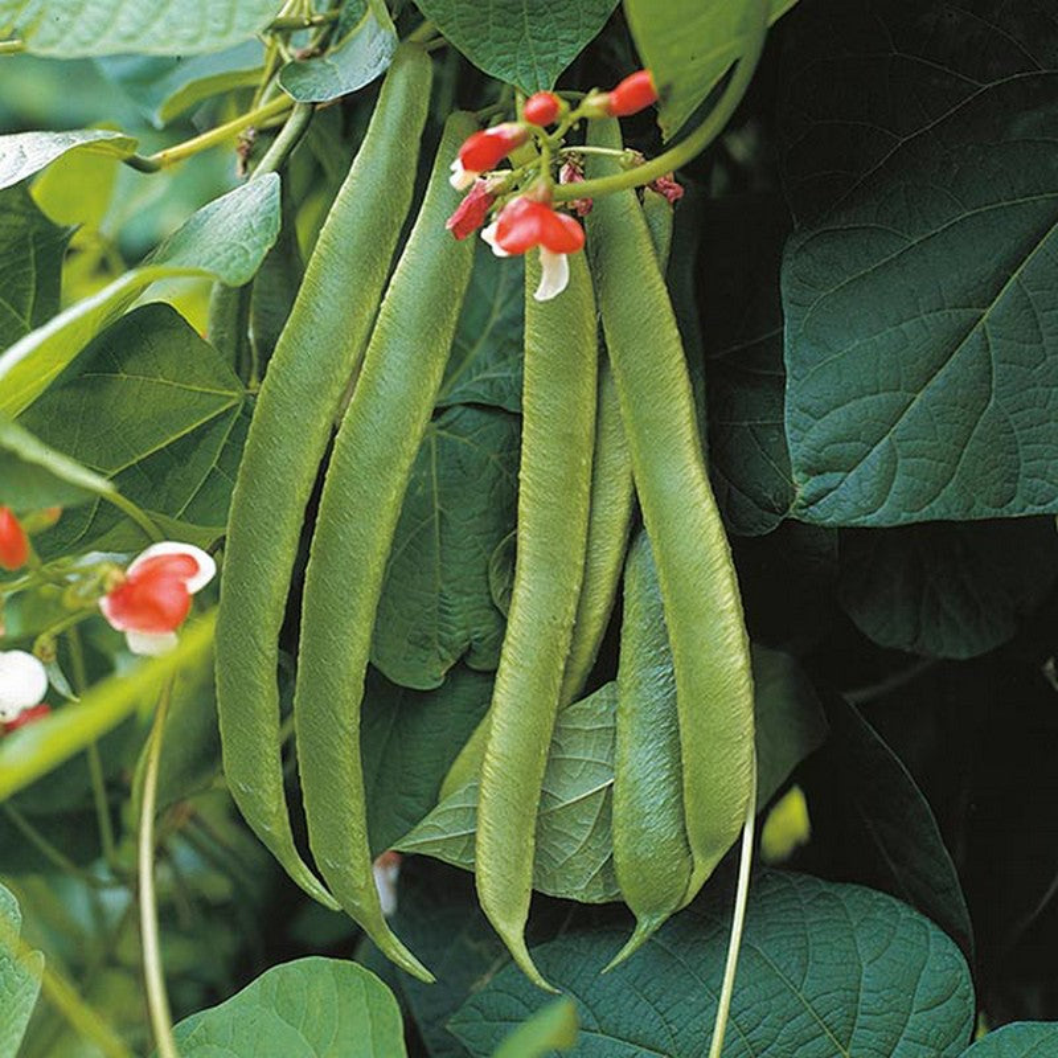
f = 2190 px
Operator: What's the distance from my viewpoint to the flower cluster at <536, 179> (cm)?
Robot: 57.2 cm
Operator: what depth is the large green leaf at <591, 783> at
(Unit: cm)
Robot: 61.6 cm
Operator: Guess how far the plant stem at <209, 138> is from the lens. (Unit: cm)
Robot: 67.3 cm
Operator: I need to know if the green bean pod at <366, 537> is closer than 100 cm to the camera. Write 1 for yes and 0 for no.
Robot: 1
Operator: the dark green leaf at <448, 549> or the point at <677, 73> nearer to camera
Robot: The point at <677, 73>
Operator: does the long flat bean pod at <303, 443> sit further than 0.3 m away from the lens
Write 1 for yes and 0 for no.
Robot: 1
